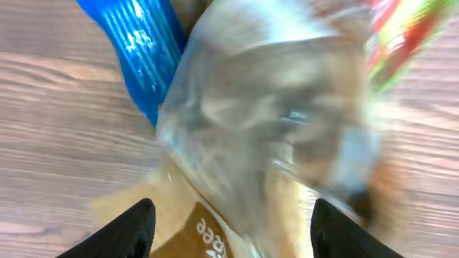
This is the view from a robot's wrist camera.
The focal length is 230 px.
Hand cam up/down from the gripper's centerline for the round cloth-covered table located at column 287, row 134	not in view
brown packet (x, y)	column 204, row 233
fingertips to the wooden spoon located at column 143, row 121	no wooden spoon in view
